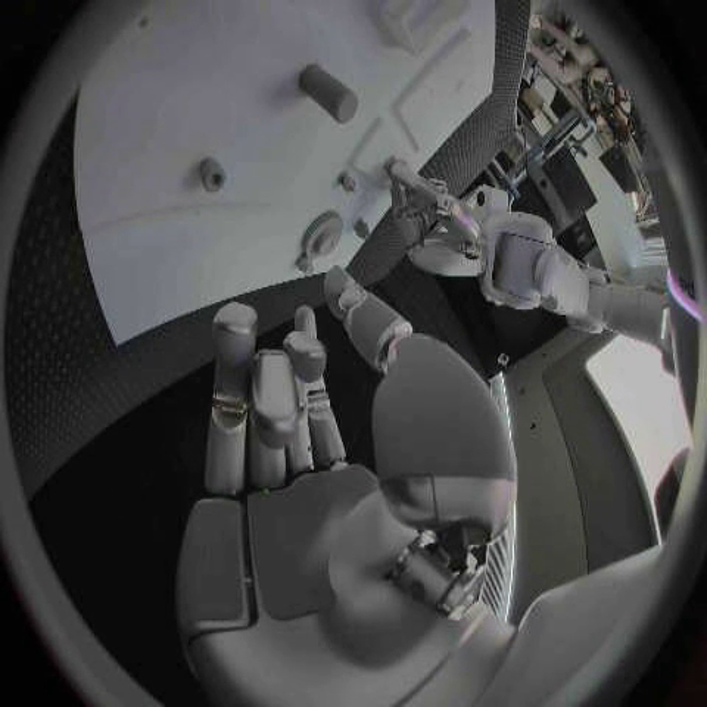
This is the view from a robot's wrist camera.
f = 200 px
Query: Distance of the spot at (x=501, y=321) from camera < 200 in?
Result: Yep.
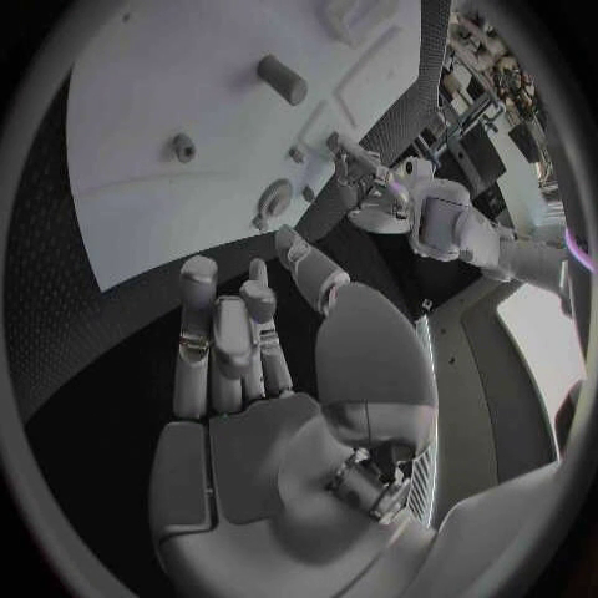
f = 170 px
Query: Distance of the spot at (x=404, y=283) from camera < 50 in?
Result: Nope.
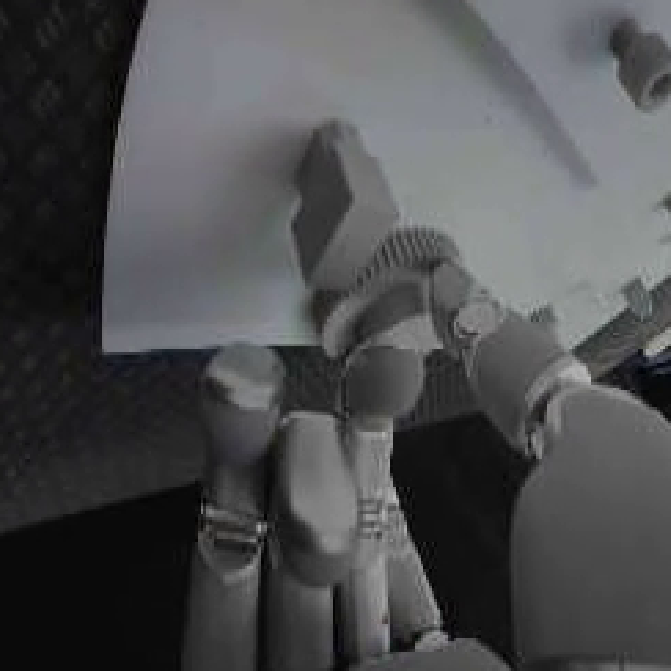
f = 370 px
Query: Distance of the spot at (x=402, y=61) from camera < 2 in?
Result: Nope.
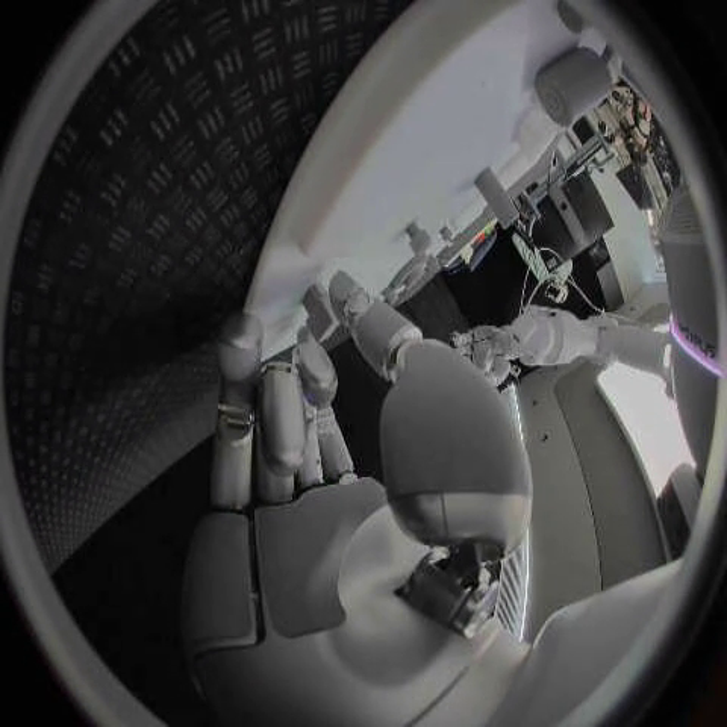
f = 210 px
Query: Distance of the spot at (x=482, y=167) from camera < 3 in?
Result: Nope.
